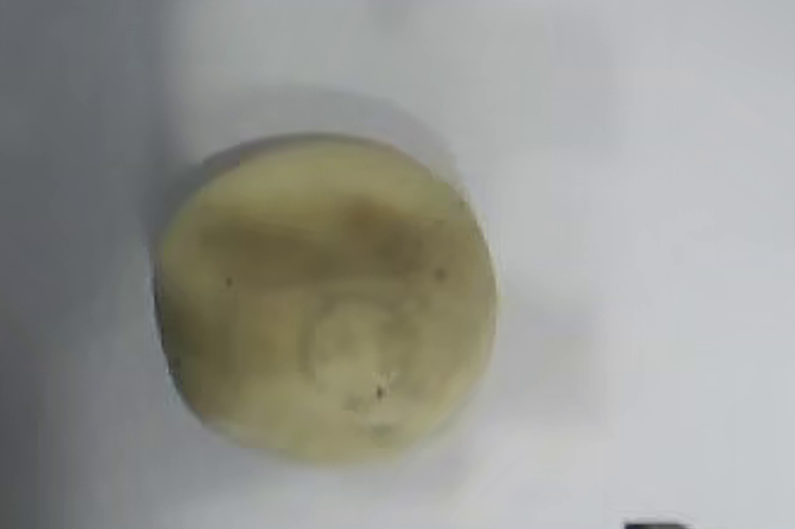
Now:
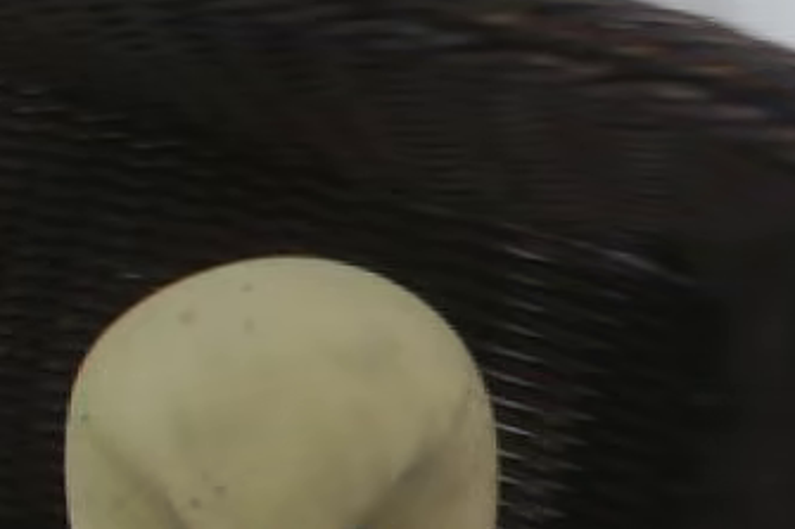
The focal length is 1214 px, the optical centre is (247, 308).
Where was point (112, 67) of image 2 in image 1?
out of view
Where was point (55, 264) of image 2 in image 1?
out of view
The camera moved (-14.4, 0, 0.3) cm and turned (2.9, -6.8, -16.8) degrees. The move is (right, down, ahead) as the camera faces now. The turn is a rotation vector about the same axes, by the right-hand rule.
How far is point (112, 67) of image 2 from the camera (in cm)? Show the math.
In image 1: out of view, so can't triangulate
Depth by eye ≈ 30.2 cm
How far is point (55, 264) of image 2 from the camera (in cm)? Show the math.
In image 1: out of view, so can't triangulate
Depth by eye ≈ 34.7 cm
